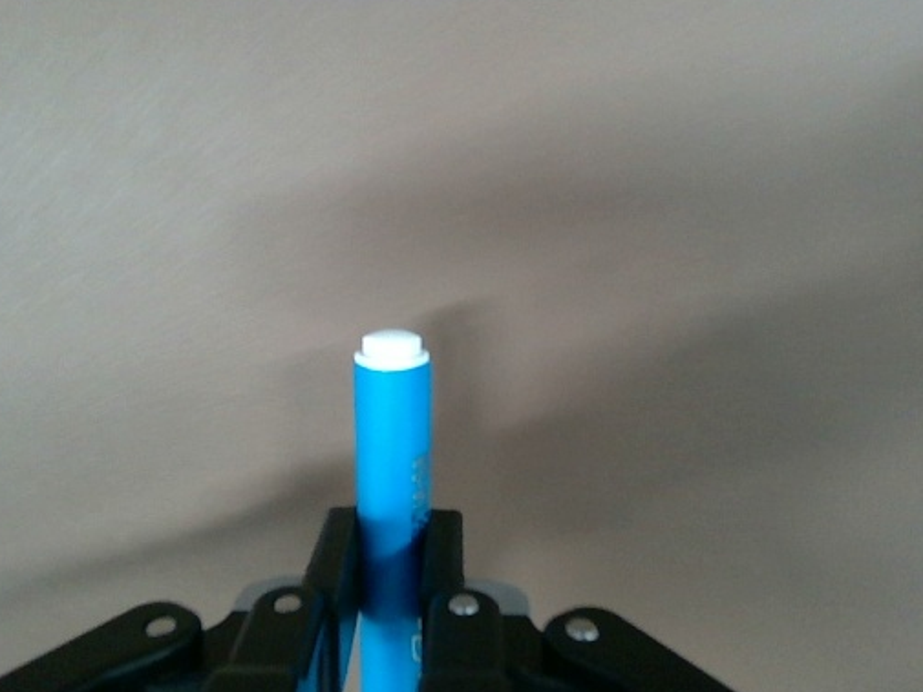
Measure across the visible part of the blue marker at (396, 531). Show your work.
Physical size ≈ 1.3 cm
Endpoints: (360, 531), (421, 531)
Size in the image = 421 - 360 = 61 px
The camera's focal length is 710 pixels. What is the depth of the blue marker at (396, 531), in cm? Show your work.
Depth = focal length * physical size / size in the image = 710 * 1.3 / 61 = 15.1 cm
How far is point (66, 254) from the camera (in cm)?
17.6
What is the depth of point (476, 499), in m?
0.19
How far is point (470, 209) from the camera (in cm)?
17.7
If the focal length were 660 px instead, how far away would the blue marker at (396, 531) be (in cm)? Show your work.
Depth = focal length * physical size / size in the image = 660 * 1.3 / 61 = 14.1 cm
